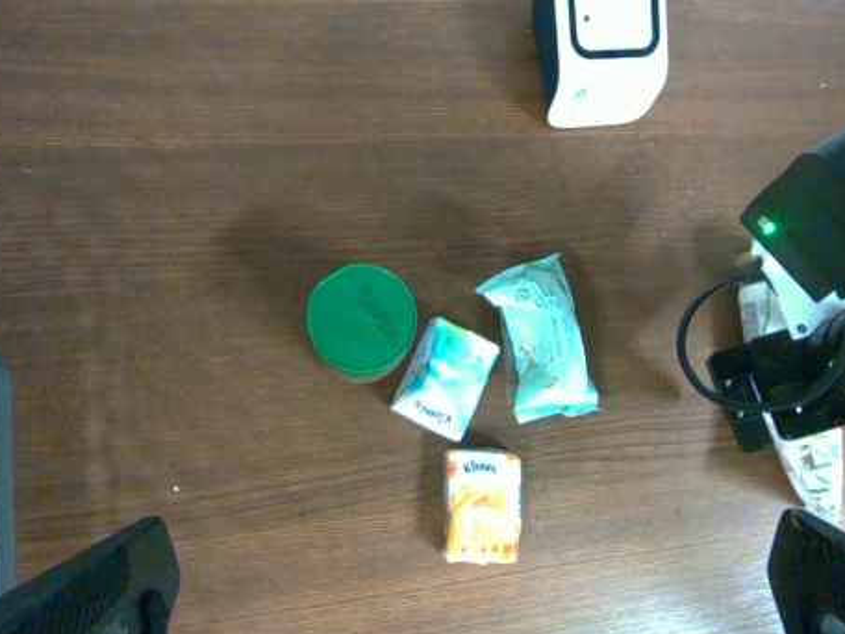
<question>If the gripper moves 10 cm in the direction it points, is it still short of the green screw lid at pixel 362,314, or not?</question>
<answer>Yes.</answer>
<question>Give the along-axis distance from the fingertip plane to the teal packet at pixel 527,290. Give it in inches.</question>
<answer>13 in.</answer>
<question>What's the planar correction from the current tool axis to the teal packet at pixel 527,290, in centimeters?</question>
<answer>Right by 3 cm / down by 9 cm.</answer>
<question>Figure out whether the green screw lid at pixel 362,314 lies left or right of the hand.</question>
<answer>Left.</answer>
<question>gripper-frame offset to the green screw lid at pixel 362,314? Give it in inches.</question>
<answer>Left by 3 in / down by 3 in / forward by 10 in.</answer>
